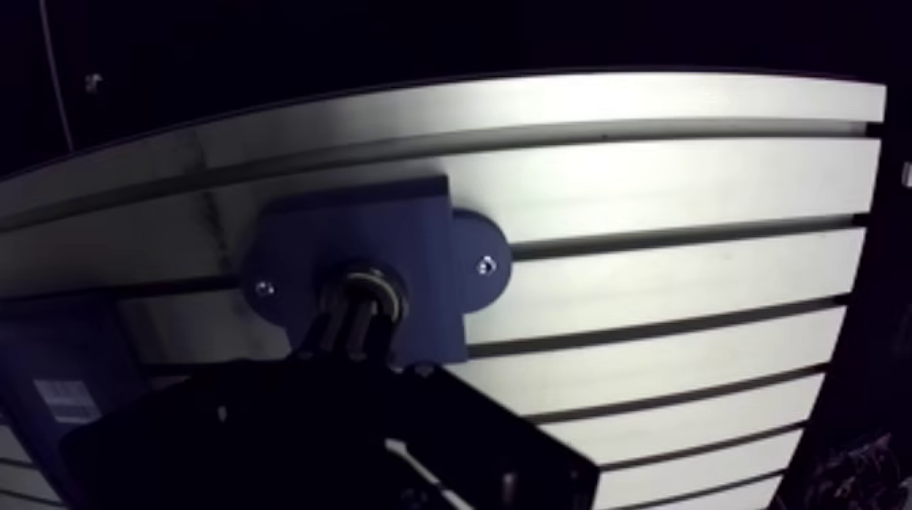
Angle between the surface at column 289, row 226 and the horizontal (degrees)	4
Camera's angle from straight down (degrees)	25
